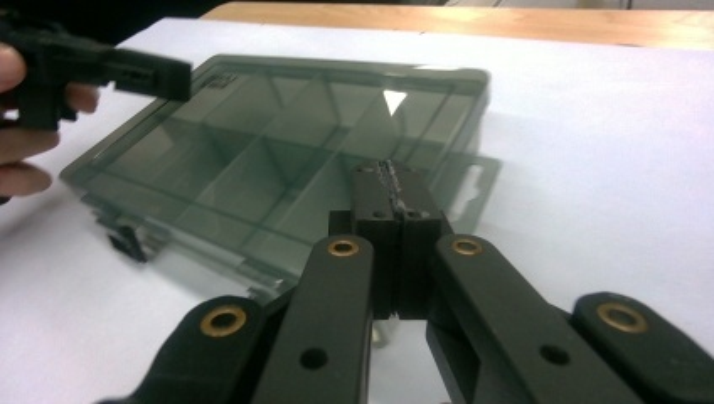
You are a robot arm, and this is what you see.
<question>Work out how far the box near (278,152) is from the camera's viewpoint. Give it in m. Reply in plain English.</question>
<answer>The box near (278,152) sits 0.195 m from the camera.</answer>
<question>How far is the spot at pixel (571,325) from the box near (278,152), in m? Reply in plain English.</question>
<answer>The box near (278,152) lies at a distance from the spot at pixel (571,325) of about 0.162 m.</answer>
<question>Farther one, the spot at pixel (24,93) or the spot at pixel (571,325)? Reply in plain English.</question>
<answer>Between the spot at pixel (24,93) and the spot at pixel (571,325), the object deeper in the scene is the spot at pixel (24,93).</answer>
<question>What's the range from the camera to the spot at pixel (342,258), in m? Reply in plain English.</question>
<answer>The spot at pixel (342,258) lies at roughly 0.073 m from the camera.</answer>
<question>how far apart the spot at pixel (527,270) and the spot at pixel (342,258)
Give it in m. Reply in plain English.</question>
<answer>Going straight from the spot at pixel (527,270) to the spot at pixel (342,258) covers 0.116 m.</answer>
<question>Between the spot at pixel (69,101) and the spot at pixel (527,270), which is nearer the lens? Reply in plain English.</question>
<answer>When the spot at pixel (527,270) and the spot at pixel (69,101) are compared by distance to the camera, the closer is the spot at pixel (527,270).</answer>
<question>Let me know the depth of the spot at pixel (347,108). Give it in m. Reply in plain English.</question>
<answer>Along the camera's viewing axis, the spot at pixel (347,108) is 0.224 m out.</answer>
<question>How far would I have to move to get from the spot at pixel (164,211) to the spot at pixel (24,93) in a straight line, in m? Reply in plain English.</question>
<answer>Measured point to point, the spot at pixel (164,211) and the spot at pixel (24,93) are 0.110 m apart.</answer>
